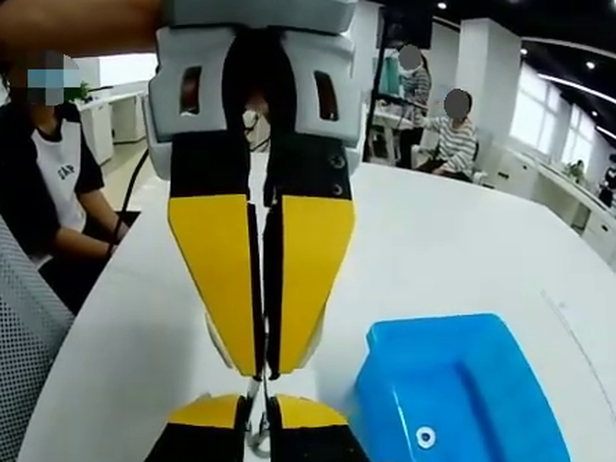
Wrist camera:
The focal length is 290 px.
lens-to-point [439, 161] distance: 206.1 cm
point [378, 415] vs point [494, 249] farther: point [494, 249]
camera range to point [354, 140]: 9.2 cm
